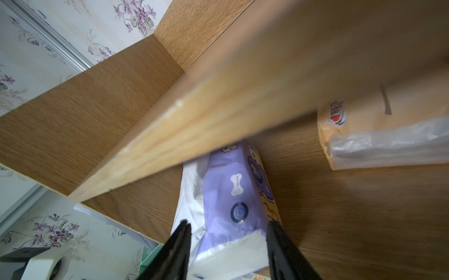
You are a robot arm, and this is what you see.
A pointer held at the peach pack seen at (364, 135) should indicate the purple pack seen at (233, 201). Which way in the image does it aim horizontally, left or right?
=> left
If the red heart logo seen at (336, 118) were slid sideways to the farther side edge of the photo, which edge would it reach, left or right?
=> left
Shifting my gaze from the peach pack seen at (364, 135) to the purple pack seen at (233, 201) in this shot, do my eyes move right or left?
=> left
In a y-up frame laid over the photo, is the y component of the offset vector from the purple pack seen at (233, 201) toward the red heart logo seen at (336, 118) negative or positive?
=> positive
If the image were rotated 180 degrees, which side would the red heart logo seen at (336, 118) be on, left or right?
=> left
